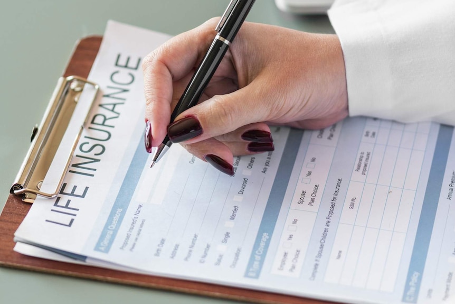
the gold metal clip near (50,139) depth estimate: 0.597 m
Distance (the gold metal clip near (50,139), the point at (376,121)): 0.249 m
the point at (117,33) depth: 0.669 m
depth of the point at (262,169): 0.577 m
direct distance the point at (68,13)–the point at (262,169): 0.252 m
